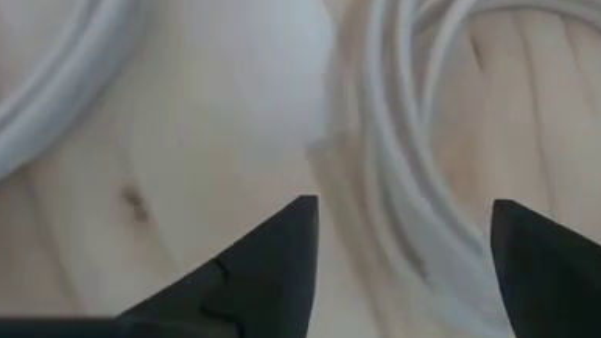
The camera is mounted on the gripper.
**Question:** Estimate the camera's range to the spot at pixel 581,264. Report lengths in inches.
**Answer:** 2.8 inches

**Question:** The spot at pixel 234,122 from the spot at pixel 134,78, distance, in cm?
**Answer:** 3.1 centimetres

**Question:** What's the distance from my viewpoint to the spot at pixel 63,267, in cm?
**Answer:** 15.4 centimetres

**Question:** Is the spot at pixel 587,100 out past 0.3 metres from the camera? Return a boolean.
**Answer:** false

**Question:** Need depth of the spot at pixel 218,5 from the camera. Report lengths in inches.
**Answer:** 6.1 inches

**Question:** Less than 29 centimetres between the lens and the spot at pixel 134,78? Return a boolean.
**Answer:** true

